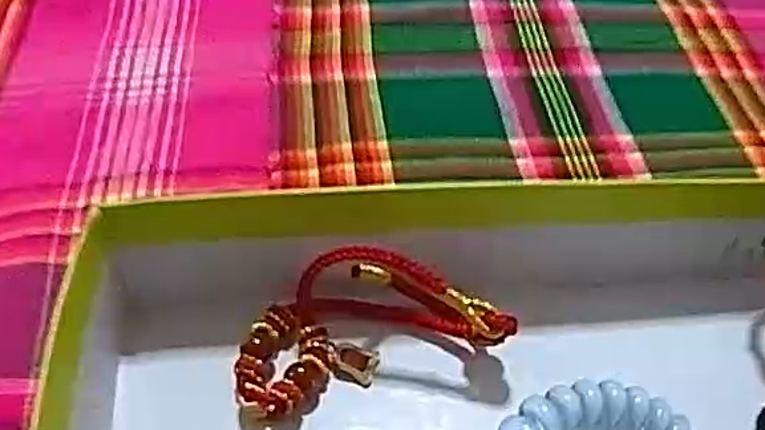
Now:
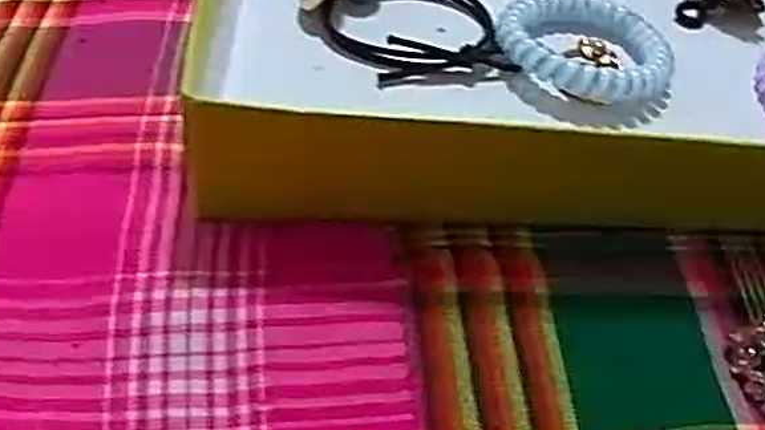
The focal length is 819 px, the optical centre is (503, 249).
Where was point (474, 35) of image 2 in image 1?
out of view
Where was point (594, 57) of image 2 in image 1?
out of view
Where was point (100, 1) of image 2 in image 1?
out of view
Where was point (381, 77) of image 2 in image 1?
out of view
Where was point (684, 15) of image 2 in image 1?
out of view
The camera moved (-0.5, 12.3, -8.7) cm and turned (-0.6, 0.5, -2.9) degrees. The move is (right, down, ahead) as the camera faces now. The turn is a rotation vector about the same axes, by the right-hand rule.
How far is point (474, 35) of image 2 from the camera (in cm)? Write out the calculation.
Same point in image 1: out of view, so can't triangulate
Depth ~ 24.2 cm
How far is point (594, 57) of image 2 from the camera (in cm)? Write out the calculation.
Same point in image 1: out of view, so can't triangulate
Depth ~ 23.9 cm
